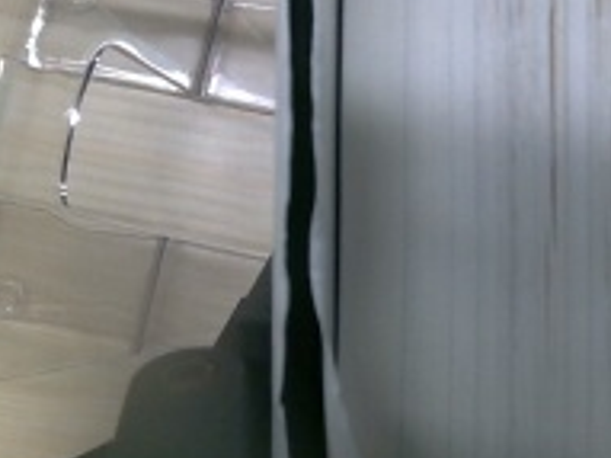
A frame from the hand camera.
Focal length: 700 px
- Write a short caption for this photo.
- Pale layered edge above tan floor
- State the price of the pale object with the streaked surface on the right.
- I can't tell its price from the photo.
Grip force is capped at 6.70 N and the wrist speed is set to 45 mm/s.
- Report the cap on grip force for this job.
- The grip force is capped at 6.70 N.
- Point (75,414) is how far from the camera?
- Around 289 millimeters.
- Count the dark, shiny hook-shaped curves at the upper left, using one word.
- One
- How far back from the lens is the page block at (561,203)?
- Depth: 63 millimeters.
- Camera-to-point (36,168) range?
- Point (36,168) sits about 299 millimeters away.
